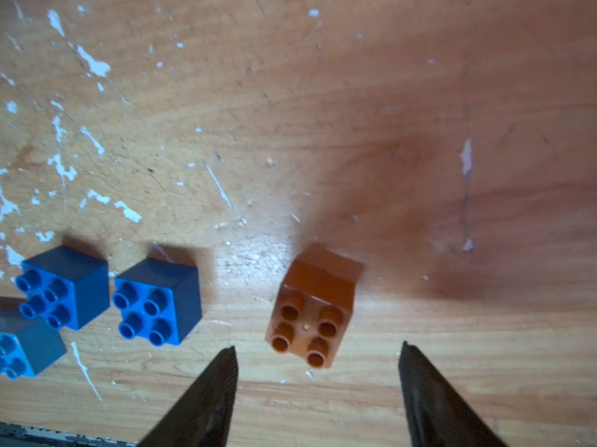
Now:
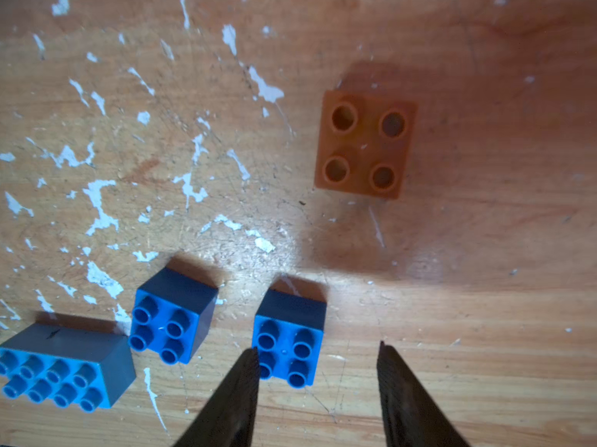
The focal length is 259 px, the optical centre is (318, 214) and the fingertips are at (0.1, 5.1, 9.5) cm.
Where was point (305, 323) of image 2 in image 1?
[159, 284]
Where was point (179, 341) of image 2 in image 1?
[64, 309]
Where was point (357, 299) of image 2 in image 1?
[222, 261]
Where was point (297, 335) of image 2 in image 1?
[150, 294]
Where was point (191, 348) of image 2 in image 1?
[78, 316]
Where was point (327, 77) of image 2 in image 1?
[140, 44]
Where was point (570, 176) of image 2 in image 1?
[380, 109]
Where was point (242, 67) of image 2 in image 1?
[71, 47]
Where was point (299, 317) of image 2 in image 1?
[159, 279]
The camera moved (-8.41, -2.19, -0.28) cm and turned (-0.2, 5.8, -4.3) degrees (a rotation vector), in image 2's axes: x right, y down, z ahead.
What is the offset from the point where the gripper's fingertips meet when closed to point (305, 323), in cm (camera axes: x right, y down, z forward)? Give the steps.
In image 1: (159, 284)
Lens distortion: small
With the camera's turn undone = (159, 284) rotated by (0.2, -5.8, 4.3) degrees = (115, 274)
Disparity in x = 115 - 305 = -190 px
Pixels from centre = 115 - 318 = -203 px
Depth = (focal length * move right - pixels from centre * move ahead) / disparity = (259 * (-8.41) - (-203) * (-0.28)) / (-190) = (-2178.19 - 56.84) / (-190) = -2235.03 / (-190) = 11.8 cm
Right of the camera ≈ -0.6 cm
Down from the camera ≈ 4.7 cm
From the fingertips = (right, down, depth) - fingertips = (-0.6, 4.7, 11.8) - (0.1, 5.1, 9.5) = (-0.7, -0.4, 2.3) cm
Between the fingers? no
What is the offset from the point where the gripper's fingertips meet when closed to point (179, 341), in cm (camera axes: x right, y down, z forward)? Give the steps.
In image 1: (64, 309)
Lens distortion: small
With the camera's turn undone = (64, 309) rotated by (0.2, -5.8, 4.3) degrees = (0, 296)
Disparity in x = 0 - 179 = -179 px
Pixels from centre = 0 - 318 = -318 px
Depth = (focal length * move right - pixels from centre * move ahead) / disparity = (259 * (-8.41) - (-318) * (-0.28)) / (-179) = (-2178.19 - 89.04) / (-179) = -2267.23 / (-179) = 12.7 cm
Right of the camera ≈ -6.9 cm
Down from the camera ≈ 5.9 cm
From the fingertips = (right, down, depth) - fingertips = (-6.9, 5.9, 12.7) - (0.1, 5.1, 9.5) = (-7.0, 0.8, 3.2) cm
Between the fingers? no
